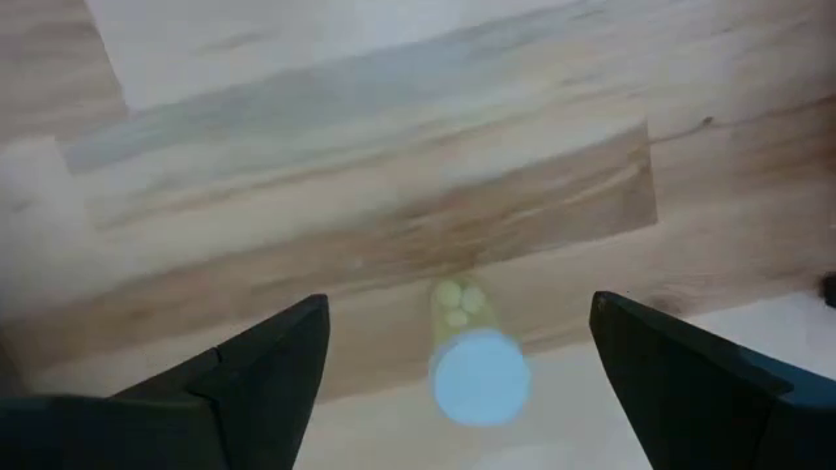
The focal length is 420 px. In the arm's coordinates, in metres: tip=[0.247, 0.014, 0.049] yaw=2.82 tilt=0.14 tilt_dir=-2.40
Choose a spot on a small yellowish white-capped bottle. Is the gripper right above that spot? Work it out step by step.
Small yellowish white-capped bottle: pixel (480, 372)
Where the gripper would land: (437, 254)
Error right in the picture ≈ 0.005 m
Error up in the picture ≈ -0.015 m
Picture right, in the arm's axes = (cos(yaw), sin(yaw)) = (cos(2.82), sin(2.82)) = (-0.949, 0.316)
Picture up, in the arm's axes = (-sin(yaw), cos(yaw)) = (-0.316, -0.949)
Move = error right × picture right + error up × picture up = 0.005 × (-0.949, 0.316) + (-0.015) × (-0.316, -0.949) = (0.000, 0.016) m
Goal = tip + move = (0.247, 0.014) + (0.000, 0.016) = (0.247, 0.030) m
Distance to move = √(0.000² + 0.016²) = 0.016 m
Lined up (within 0.02 m)? 0.016 < 0.02, so yes
